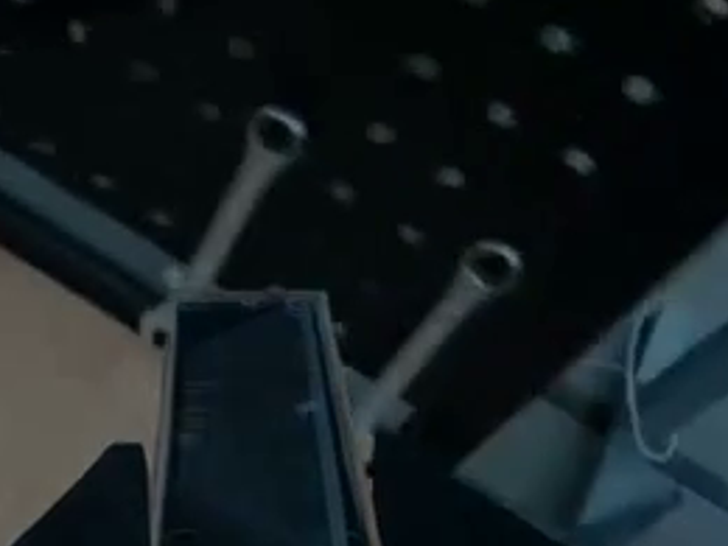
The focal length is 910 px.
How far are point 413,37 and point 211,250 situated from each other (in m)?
0.134

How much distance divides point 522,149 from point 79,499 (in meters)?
0.286

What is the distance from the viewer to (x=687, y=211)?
0.342 meters

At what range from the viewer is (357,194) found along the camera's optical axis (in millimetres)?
378

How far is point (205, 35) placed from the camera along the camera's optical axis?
35.7cm

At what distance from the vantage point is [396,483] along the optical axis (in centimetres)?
9.4

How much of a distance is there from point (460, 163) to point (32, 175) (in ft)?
0.672

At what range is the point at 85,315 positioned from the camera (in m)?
0.423

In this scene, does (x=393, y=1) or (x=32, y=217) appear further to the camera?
(x=32, y=217)

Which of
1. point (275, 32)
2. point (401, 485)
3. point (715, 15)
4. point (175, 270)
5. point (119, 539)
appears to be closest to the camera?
point (119, 539)

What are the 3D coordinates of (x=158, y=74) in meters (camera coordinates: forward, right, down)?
(0.372, -0.086, -0.083)

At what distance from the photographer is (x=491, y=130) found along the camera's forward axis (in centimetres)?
34.5

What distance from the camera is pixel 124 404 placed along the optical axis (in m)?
0.403

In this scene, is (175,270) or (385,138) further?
(175,270)

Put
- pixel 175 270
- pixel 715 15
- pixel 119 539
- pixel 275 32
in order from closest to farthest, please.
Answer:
pixel 119 539
pixel 715 15
pixel 275 32
pixel 175 270

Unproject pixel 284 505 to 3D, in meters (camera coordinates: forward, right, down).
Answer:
(0.094, -0.008, 0.024)

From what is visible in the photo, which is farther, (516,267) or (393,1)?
(516,267)

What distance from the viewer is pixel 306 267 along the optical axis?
40.6cm

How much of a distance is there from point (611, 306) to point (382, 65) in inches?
5.05

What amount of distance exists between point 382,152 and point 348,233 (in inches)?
1.67

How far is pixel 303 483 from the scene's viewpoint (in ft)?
0.321

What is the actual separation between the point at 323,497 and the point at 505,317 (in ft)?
0.980

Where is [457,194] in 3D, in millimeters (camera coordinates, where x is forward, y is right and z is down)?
(364, 34, -30)
